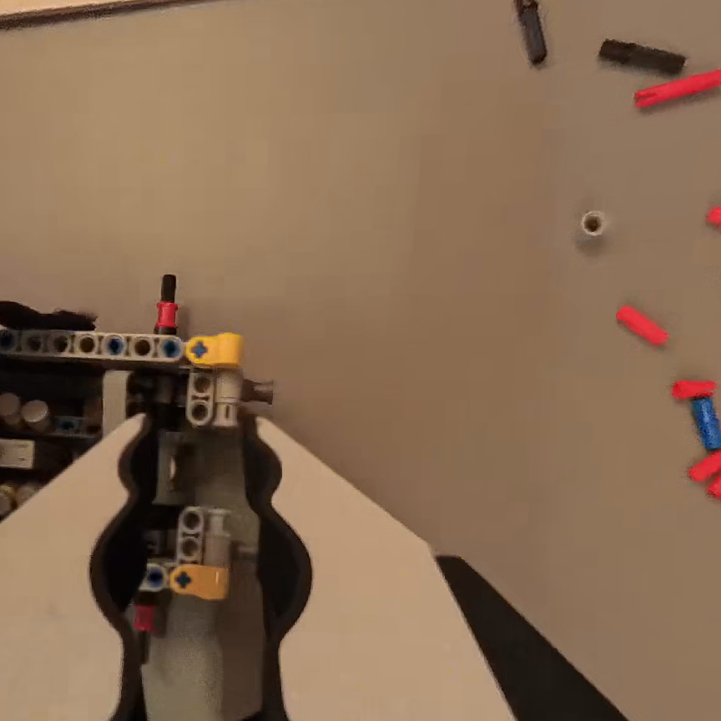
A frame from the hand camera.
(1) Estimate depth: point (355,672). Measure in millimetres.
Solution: 74 mm
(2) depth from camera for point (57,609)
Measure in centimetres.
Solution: 7.5 cm
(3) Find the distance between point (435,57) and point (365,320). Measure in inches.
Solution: 3.4 in
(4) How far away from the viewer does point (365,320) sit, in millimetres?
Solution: 232 mm
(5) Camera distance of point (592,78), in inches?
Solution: 9.9 in
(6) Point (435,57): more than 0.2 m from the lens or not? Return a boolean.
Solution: true
